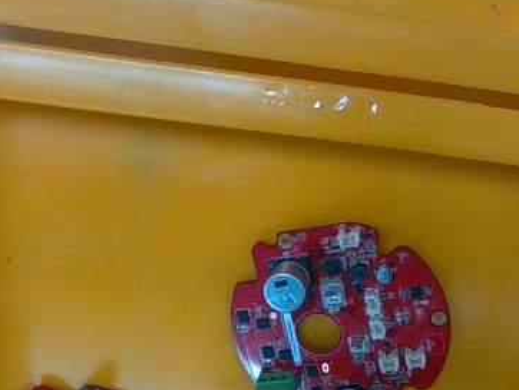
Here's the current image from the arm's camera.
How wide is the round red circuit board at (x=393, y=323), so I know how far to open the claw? Somewhere near 3.6 in.
